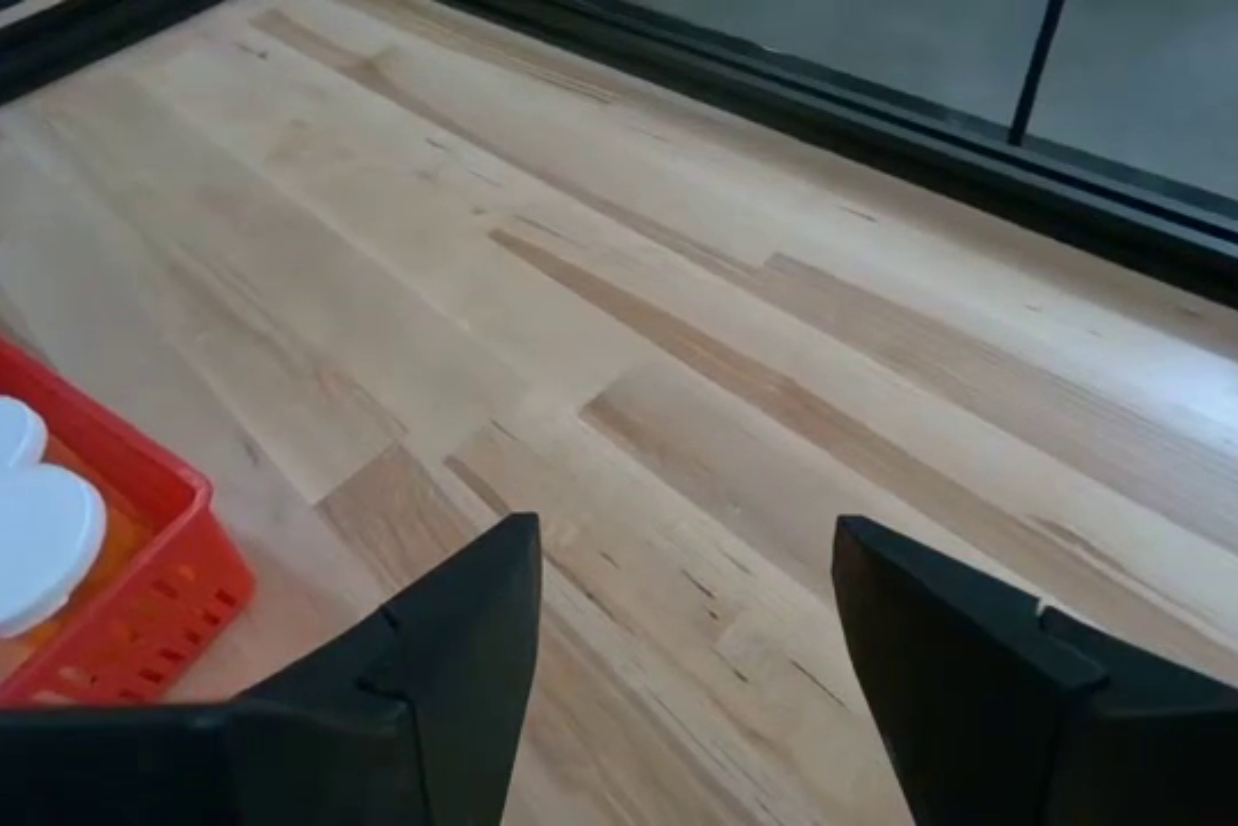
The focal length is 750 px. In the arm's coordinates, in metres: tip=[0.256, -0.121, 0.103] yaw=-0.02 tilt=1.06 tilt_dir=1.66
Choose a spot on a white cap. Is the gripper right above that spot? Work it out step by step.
White cap: pixel (5, 551)
Spot straight below the gripper: (749, 759)
Offset right in the image ≈ -0.178 m
Offset up in the image ≈ 0.036 m
Image right, in the arm's axes = (cos(yaw), sin(yaw)) = (cos(-0.02), sin(-0.02)) = (1.000, -0.020)
Image up, in the arm's axes = (-sin(yaw), cos(yaw)) = (0.020, 1.000)
Move = offset right × image right + offset up × image up = -0.178 × (1.000, -0.020) + 0.036 × (0.020, 1.000) = (-0.177, 0.040) m
Goal = tip + move = (0.256, -0.121) + (-0.177, 0.040) = (0.079, -0.081) m
Length of the move = √((-0.177)² + 0.040²) = 0.181 m
Lined up (within 0.02 m)? 0.181 ≥ 0.02, so no
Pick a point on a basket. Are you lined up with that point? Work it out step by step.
Basket: pixel (134, 639)
Spot straight below the gripper: (749, 759)
Offset right in the image ≈ -0.165 m
Offset up in the image ≈ 0.027 m
Image right, in the arm's axes = (cos(yaw), sin(yaw)) = (cos(-0.02), sin(-0.02)) = (1.000, -0.020)
Image up, in the arm's axes = (-sin(yaw), cos(yaw)) = (0.020, 1.000)
Move = offset right × image right + offset up × image up = -0.165 × (1.000, -0.020) + 0.027 × (0.020, 1.000) = (-0.164, 0.030) m
Goal = tip + move = (0.256, -0.121) + (-0.164, 0.030) = (0.092, -0.091) m
Length of the move = √((-0.164)² + 0.030²) = 0.167 m
Lined up (within 0.02 m)? 0.167 ≥ 0.02, so no
